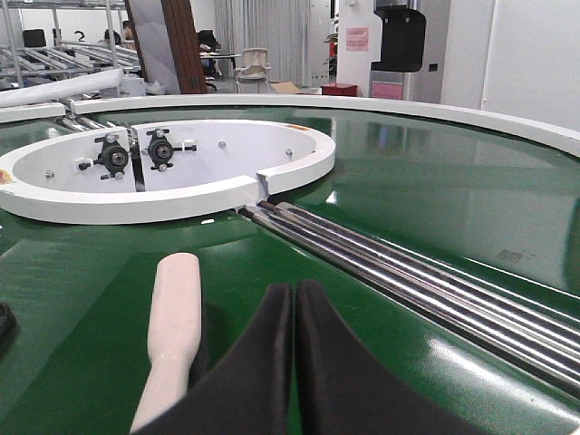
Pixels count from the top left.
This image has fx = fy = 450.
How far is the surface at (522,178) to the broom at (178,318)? Roughly 0.700 m in a straight line.
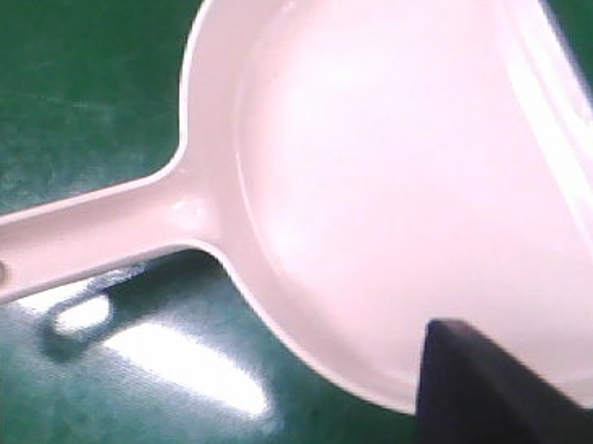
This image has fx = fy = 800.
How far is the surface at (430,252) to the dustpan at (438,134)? Roughly 0.052 m in a straight line.
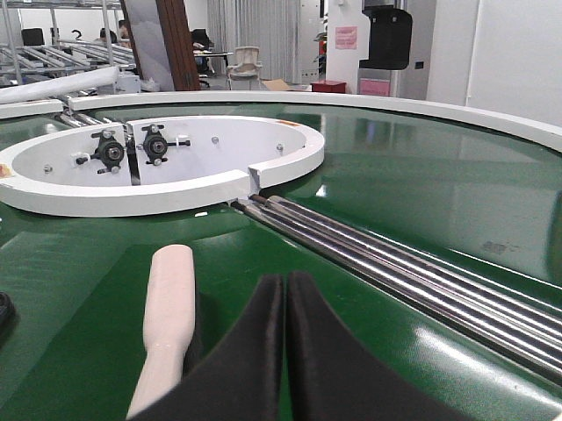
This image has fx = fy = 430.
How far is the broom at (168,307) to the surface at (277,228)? Roughly 0.286 m in a straight line.
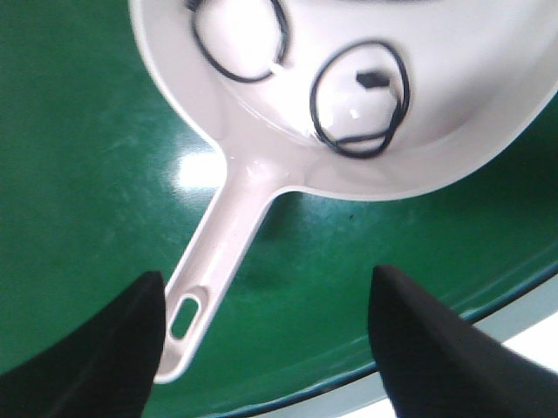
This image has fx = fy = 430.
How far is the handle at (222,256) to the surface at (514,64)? Roughly 0.188 m in a straight line.
